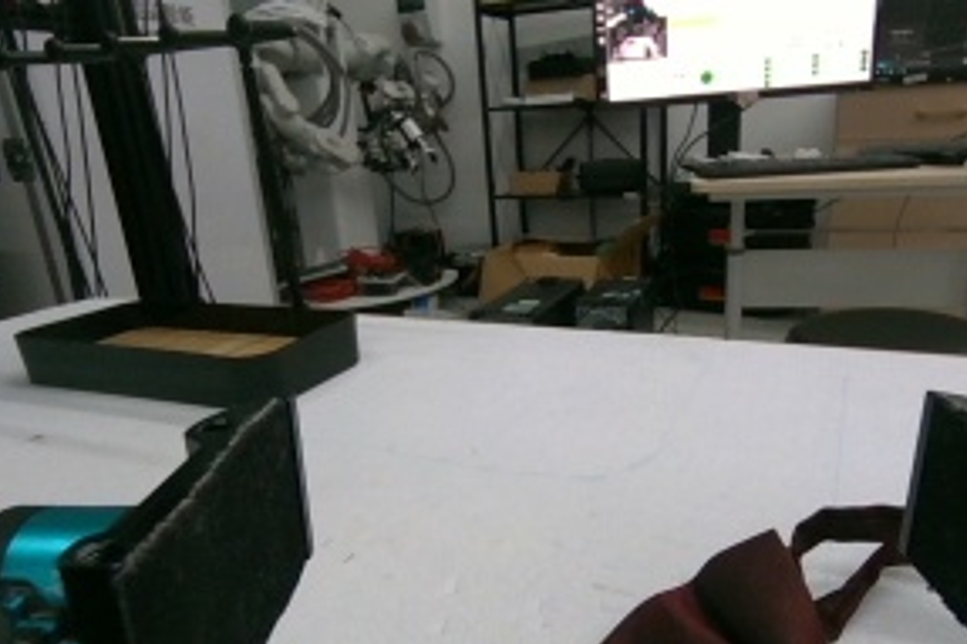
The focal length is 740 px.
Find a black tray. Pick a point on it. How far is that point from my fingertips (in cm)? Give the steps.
Where the fingertips would meet: pixel (587, 446), depth ≈ 11.2 cm
Black tray: pixel (69, 355), depth ≈ 42.6 cm
Forward = object depth - fingertip depth = 42.6 - 11.2 = 31.4 cm
Right of the fingertips ≈ -27.8 cm
Down from the fingertips ≈ -3.4 cm
Total distance = √(forward² + right² + down²) = √(31.4² + (-27.8)² + (-3.4)²) = 42.1 cm
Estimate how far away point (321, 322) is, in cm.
46.4
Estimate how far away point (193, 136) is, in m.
2.17
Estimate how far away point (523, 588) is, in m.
0.23
